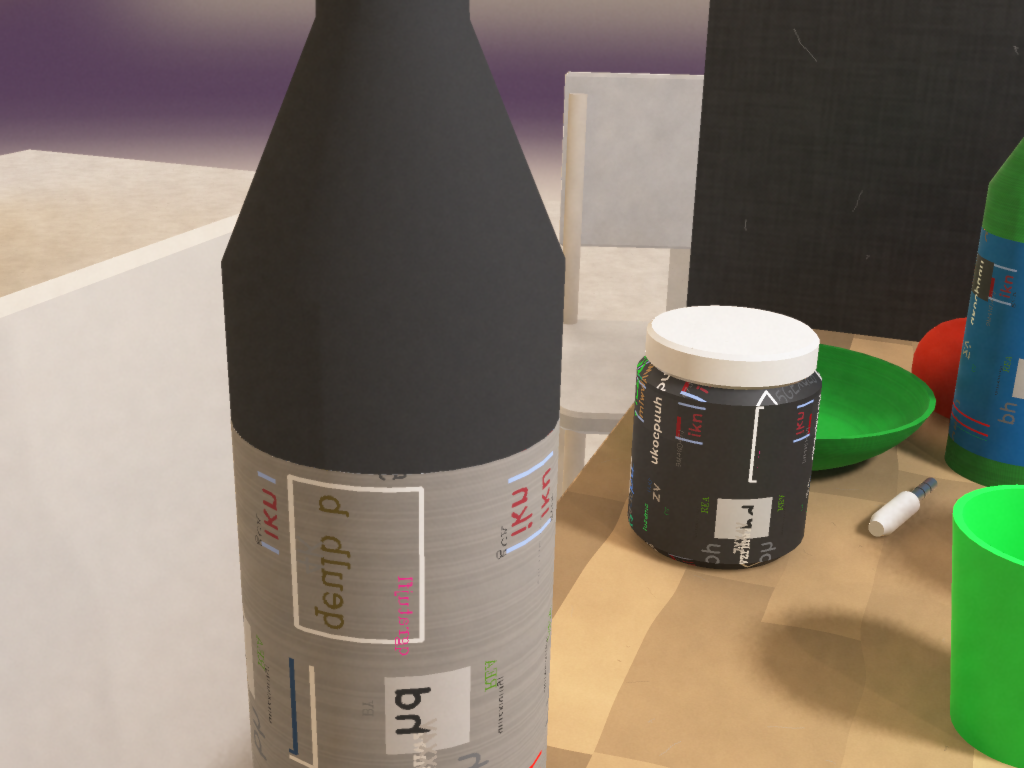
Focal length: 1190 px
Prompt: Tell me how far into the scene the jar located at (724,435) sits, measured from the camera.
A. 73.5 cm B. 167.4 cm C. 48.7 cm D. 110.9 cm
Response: C

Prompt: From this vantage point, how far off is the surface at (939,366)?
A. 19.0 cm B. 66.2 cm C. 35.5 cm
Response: B

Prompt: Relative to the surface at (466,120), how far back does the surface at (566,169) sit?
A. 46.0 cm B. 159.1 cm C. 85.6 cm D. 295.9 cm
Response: B

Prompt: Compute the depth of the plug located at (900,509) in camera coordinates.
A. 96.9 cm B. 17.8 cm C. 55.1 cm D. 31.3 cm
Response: C

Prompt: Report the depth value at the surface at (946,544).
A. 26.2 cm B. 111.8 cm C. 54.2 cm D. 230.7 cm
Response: C

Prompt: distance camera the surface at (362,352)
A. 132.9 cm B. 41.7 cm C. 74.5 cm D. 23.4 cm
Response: D

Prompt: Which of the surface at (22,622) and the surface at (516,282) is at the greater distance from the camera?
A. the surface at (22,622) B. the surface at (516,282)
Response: A

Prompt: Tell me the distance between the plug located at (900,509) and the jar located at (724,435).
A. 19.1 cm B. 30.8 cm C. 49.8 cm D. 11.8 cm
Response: D

